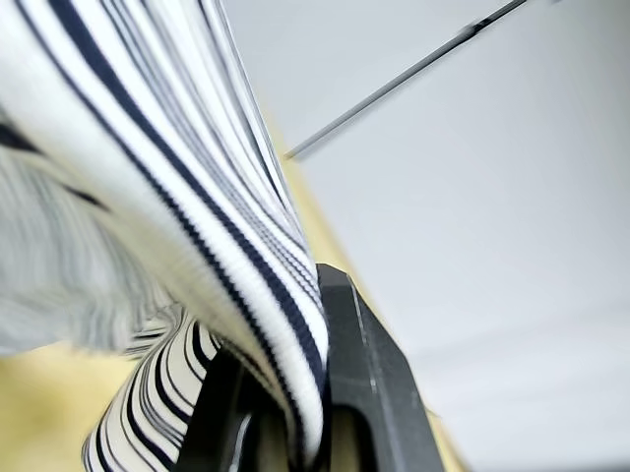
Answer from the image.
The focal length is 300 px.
- pixel column 361, row 100 to pixel column 343, row 281 depth separation (metres): 0.682
- pixel column 468, row 39 to pixel column 323, row 301 depth separation (metres): 0.578
- pixel column 364, row 350 to pixel column 23, row 65 depth separation (metres): 0.023
- pixel column 408, row 389 depth (from camera) (metres): 0.057
